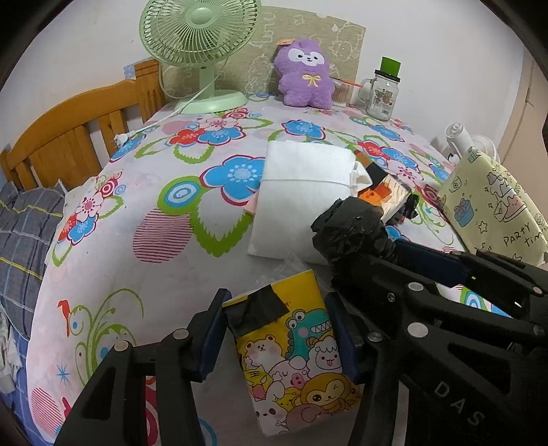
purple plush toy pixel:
(307, 79)
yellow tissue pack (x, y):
(295, 350)
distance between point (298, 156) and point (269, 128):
20cm
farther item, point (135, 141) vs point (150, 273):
point (135, 141)
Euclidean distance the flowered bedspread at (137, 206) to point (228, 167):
11cm
